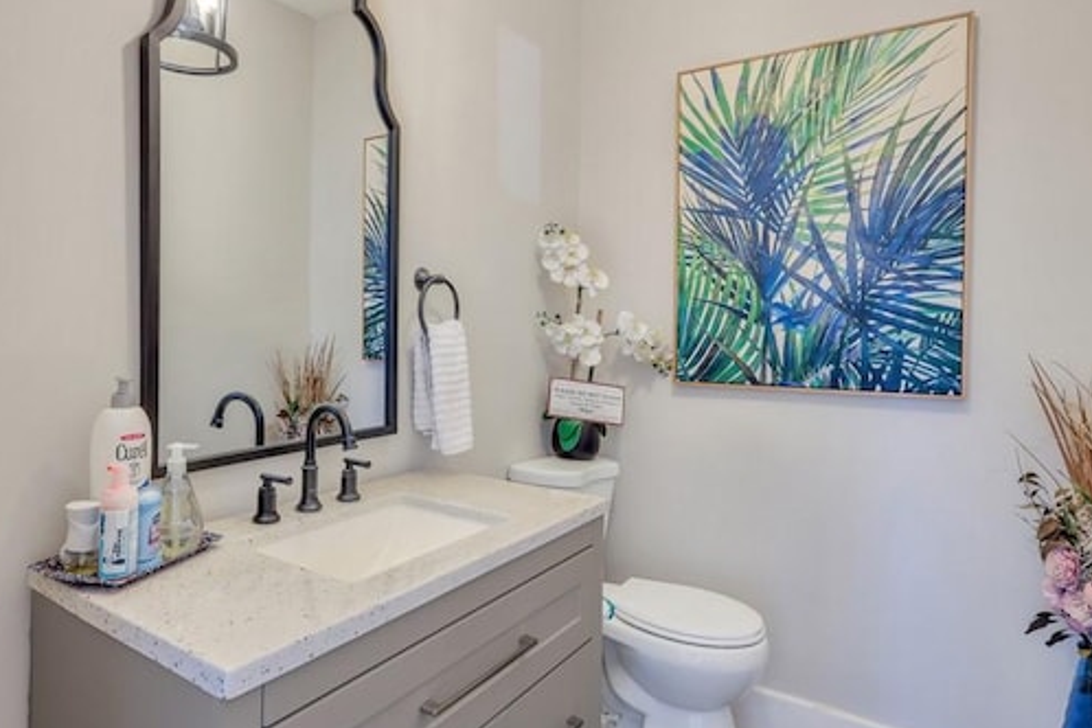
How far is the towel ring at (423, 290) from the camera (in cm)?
169.3
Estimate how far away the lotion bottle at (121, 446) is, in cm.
99.0
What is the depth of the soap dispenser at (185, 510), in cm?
103.0
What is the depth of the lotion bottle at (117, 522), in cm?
91.0
